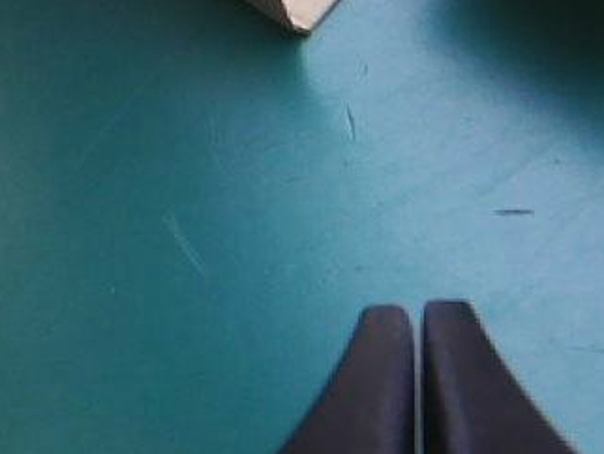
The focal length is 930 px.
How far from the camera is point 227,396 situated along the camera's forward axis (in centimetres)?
23.4

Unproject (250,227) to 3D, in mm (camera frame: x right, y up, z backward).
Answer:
(-13, 0, -244)

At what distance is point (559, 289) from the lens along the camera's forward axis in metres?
0.228

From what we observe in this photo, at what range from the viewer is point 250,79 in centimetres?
25.6

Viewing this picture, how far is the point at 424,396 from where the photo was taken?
102mm

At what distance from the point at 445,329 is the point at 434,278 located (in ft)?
0.417

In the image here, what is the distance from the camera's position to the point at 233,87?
25.6cm

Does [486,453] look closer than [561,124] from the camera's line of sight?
Yes

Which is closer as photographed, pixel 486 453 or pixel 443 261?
pixel 486 453

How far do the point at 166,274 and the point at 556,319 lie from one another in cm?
9.9

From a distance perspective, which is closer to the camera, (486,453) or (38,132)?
(486,453)

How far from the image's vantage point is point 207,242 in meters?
0.245

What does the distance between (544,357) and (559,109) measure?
0.215 ft

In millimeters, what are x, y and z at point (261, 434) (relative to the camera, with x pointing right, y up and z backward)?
(-9, -49, -230)

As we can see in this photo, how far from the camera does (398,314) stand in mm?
114

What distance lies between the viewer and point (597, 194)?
233 millimetres

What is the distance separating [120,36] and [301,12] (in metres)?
0.051

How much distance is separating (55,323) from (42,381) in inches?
0.55

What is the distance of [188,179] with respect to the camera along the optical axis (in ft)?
0.822

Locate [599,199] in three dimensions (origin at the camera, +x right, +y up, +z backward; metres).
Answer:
(0.076, 0.007, -0.232)

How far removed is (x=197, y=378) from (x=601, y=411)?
0.097 metres
